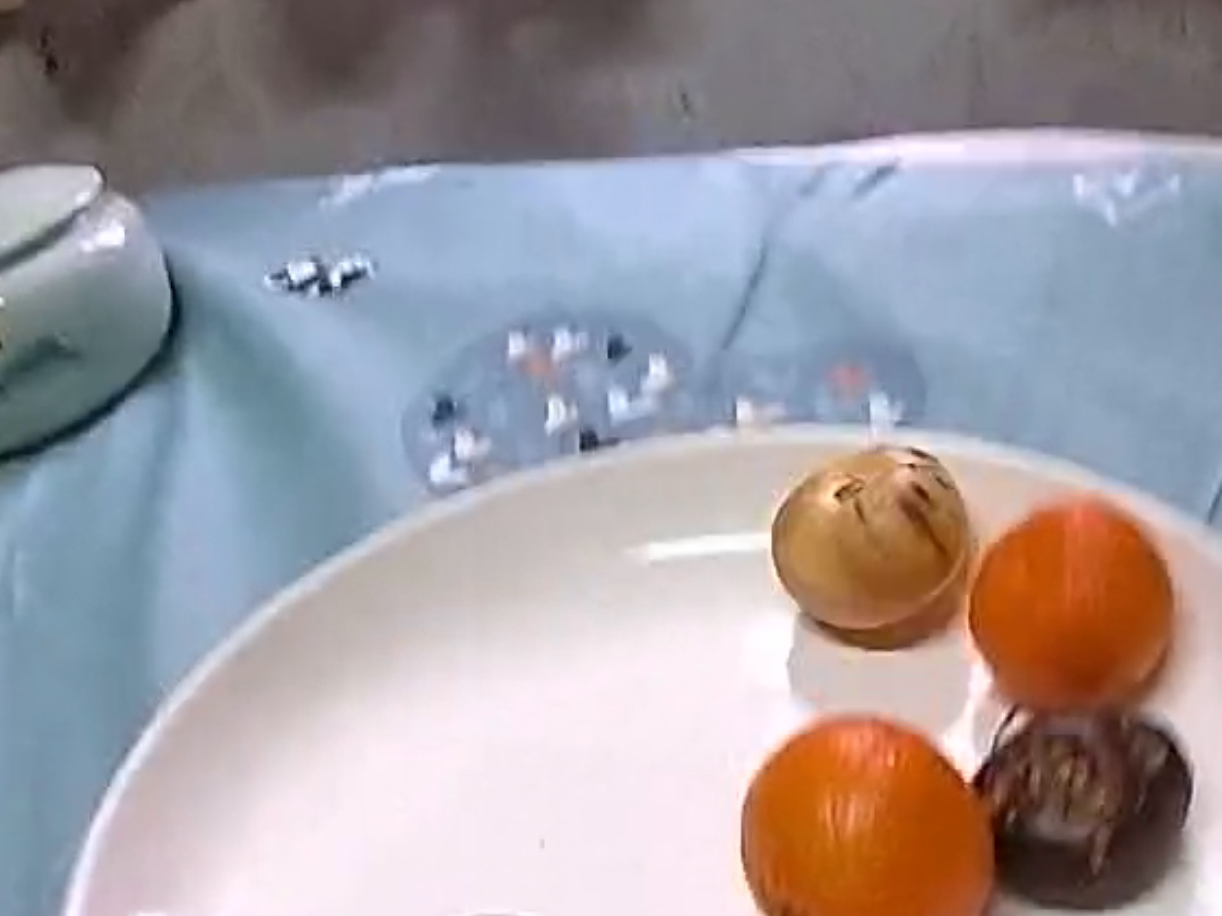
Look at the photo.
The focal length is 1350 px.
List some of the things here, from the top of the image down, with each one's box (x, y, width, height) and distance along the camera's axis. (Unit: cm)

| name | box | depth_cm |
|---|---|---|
| small yellow fruit | [769, 446, 204, 199] | 30.0 |
| orange fruit | [968, 498, 206, 215] | 27.2 |
| dark brown dried mushroom | [977, 713, 217, 196] | 23.9 |

